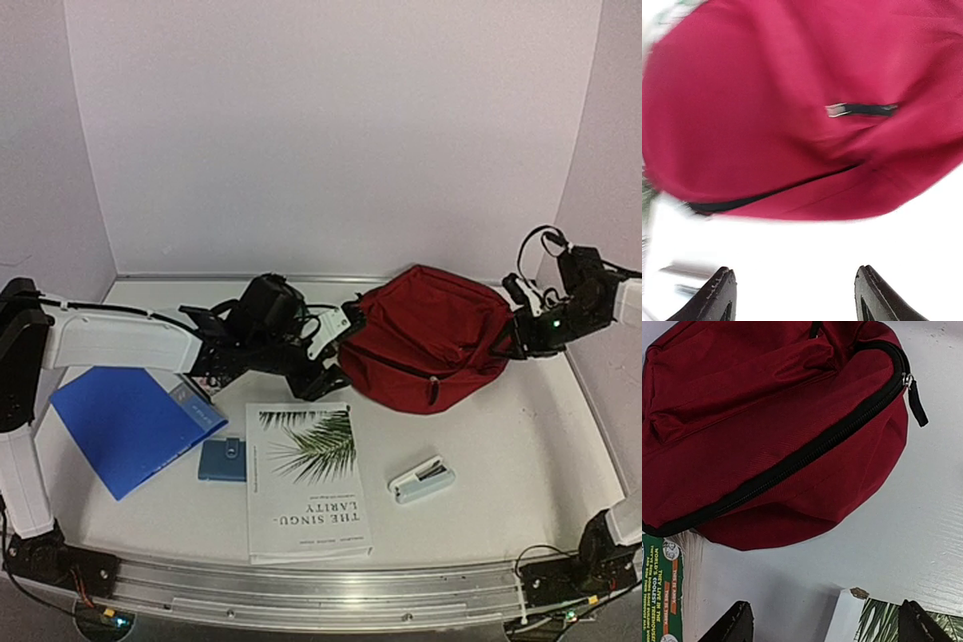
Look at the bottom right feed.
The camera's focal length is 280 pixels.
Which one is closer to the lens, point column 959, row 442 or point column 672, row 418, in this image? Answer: Point column 959, row 442, it seems.
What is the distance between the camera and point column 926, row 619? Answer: Estimated at 3.0 inches.
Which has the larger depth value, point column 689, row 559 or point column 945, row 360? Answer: Point column 945, row 360, it's more distant.
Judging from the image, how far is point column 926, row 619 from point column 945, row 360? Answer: 13.2 inches
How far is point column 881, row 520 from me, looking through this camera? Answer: It's about 9.4 inches away.
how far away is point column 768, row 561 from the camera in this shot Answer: Roughly 9.7 inches.
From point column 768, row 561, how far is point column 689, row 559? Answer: About 2.9 inches, straight-line.
